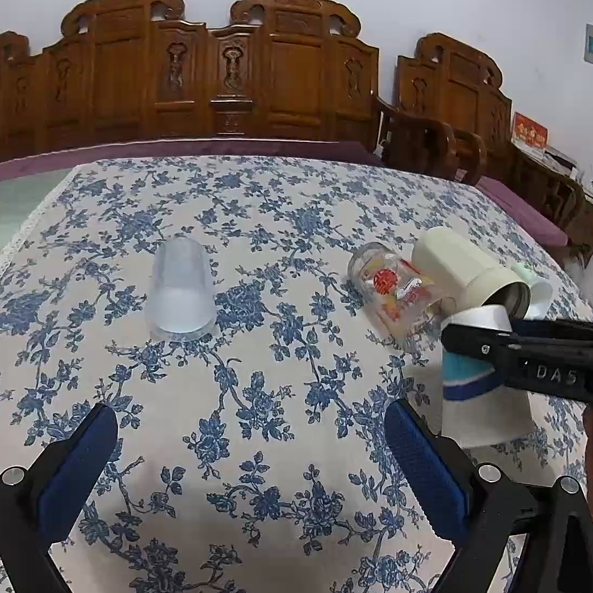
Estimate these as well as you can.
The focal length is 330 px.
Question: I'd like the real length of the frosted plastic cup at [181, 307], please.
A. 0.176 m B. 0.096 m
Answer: B. 0.096 m

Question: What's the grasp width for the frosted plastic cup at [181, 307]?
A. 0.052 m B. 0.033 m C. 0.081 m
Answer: A. 0.052 m

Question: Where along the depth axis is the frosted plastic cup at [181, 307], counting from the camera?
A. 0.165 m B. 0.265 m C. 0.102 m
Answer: B. 0.265 m

